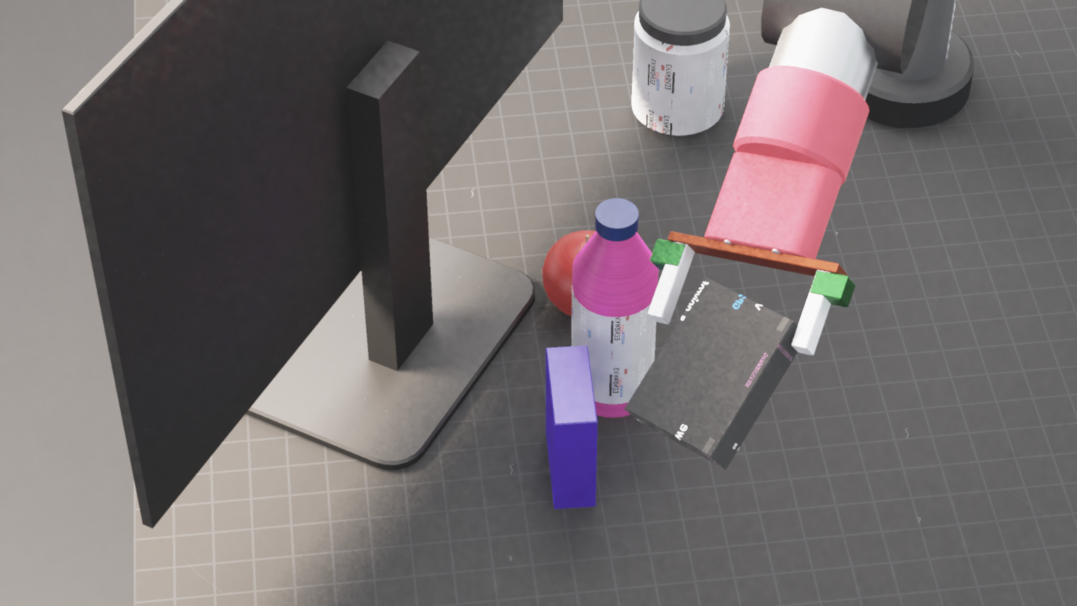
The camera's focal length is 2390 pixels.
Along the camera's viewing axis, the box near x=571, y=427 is 1.6 m out.
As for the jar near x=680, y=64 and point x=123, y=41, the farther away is point x=123, y=41.
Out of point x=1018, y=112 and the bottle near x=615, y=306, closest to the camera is the bottle near x=615, y=306.
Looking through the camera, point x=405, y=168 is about 1.7 m away.
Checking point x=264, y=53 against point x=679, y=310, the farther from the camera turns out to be point x=679, y=310.
